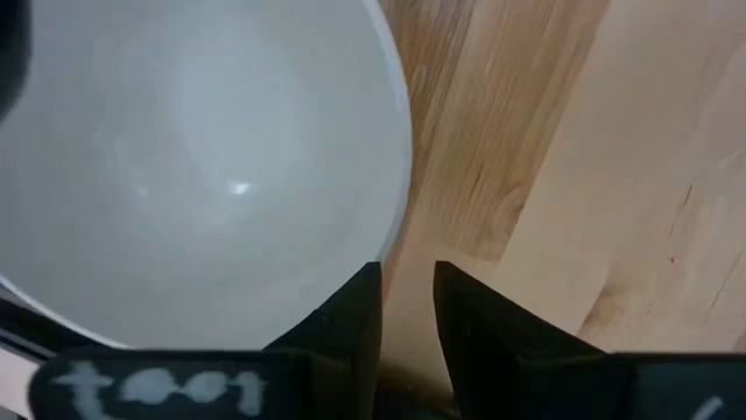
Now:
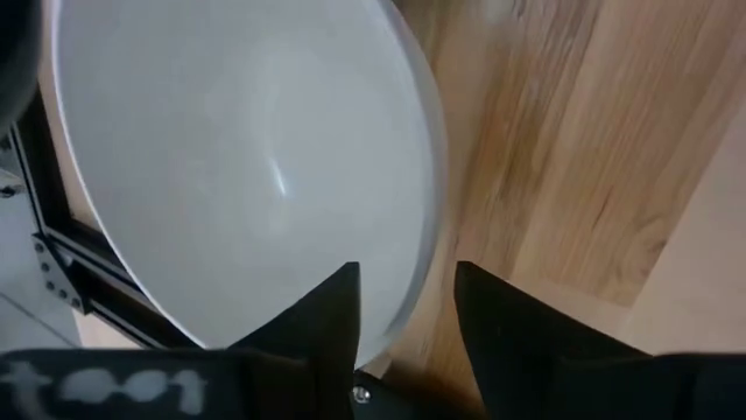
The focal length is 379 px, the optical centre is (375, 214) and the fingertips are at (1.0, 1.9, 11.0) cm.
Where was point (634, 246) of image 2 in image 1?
[499, 212]
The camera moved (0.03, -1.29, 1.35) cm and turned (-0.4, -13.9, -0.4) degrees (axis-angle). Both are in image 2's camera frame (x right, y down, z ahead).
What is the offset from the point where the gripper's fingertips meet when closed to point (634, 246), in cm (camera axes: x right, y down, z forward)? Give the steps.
Match in image 1: (499, 212)
Lens distortion: small
Without the rotation = (499, 212) rotated by (0.4, 13.9, 0.4) degrees = (612, 210)
Parallax in y = 210 - 246 = -36 px
Pixels from centre = 210 - 214 = -4 px
Depth = (focal length × move down - pixels from centre × move ahead) / parallax = (379 × (-1.29) - (-4) × 1.35) / (-36) = (-488.91 - (-5.4)) / (-36) = -483.51 / (-36) = 13.4 cm
Right of the camera ≈ 9.3 cm
Down from the camera ≈ 1.2 cm
From the fingertips = (right, down, depth) - fingertips = (9.3, 1.2, 13.4) - (1.0, 1.9, 11.0) = (8.3, -0.7, 2.4) cm
Between the fingers? no
